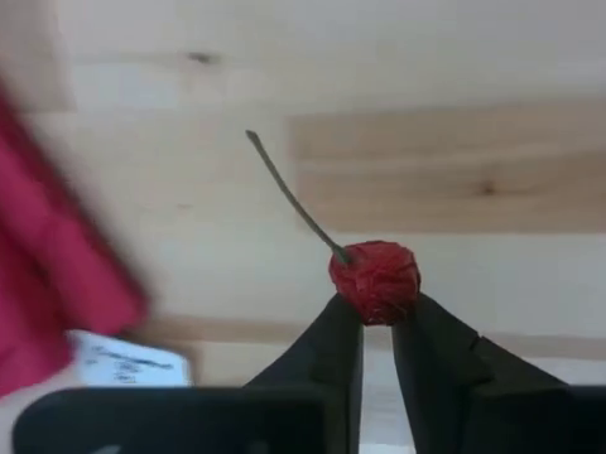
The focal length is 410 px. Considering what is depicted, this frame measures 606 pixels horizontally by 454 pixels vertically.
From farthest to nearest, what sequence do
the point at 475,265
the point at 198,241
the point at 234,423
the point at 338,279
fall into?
1. the point at 198,241
2. the point at 475,265
3. the point at 338,279
4. the point at 234,423

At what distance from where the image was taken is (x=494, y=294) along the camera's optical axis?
126 millimetres

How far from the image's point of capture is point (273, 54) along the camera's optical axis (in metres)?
0.12

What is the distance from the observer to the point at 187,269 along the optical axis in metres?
0.15

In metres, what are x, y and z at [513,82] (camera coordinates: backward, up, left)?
(-0.106, 0.039, -0.057)

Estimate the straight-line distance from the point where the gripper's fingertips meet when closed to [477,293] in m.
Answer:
0.04

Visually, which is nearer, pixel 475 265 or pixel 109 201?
pixel 475 265

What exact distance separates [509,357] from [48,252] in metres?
0.16

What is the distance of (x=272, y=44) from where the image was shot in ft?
0.39

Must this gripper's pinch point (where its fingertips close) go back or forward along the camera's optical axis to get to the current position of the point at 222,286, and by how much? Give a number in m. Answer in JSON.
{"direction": "forward", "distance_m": 0.043}

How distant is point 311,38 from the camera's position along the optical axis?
11.6 centimetres

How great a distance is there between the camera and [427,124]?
0.12 metres

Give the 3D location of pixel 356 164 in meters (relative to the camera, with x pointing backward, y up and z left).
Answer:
(-0.124, 0.019, -0.017)

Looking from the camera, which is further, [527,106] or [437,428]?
[527,106]

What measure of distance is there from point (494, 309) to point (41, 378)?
0.17 meters

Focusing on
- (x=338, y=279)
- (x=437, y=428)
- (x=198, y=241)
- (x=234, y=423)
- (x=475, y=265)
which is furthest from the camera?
(x=198, y=241)

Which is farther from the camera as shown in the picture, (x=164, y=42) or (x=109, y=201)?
(x=109, y=201)

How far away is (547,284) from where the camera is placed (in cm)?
12.1

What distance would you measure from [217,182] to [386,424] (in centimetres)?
10.8

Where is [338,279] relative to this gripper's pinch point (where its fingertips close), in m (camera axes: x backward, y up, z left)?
(0.007, 0.006, 0.010)

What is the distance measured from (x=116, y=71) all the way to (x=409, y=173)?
3.84 inches

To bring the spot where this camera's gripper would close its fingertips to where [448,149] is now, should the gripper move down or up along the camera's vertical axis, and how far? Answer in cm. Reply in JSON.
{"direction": "up", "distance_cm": 4.2}

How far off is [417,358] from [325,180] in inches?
2.56

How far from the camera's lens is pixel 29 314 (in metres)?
0.15

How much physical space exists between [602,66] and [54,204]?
17.4cm

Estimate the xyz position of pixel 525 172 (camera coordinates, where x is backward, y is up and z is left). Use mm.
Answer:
(-112, 16, -64)

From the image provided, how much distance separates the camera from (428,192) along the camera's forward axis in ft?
0.40
